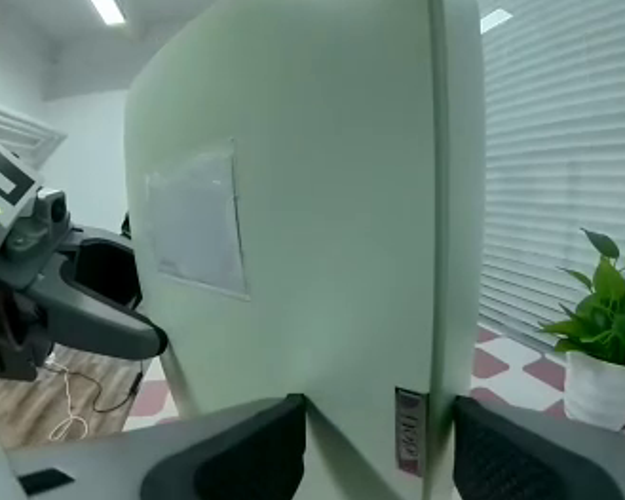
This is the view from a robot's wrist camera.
If you stretched a string from the spot at pixel (x=111, y=324) straight to the spot at pixel (x=280, y=96), how long would it be (inches)? A rough figure will do. Say it as you would aloud. Seven inches
I want to know how far the spot at pixel (x=375, y=73) is from the camera. Report lengths in inches. A rough figure will do. Say it as you would aloud. Three inches
What's the distance to the spot at pixel (x=475, y=392) from the camera position (inches)? A rough figure will do. Say it as you would aloud. Twelve inches
Estimate how far from the lens the spot at pixel (x=111, y=324) is. Report lengths in inches. A rough figure will do. Say it as you would aloud. Seven inches
camera to the spot at pixel (x=280, y=96) distance pls
Report lengths in inches. A rough figure will do. Say it as you would aloud. Four inches
Find the distance between the spot at pixel (x=483, y=348) and the camera. Report lengths in inches. A rough figure will do. Say it as you would aloud. Sixteen inches
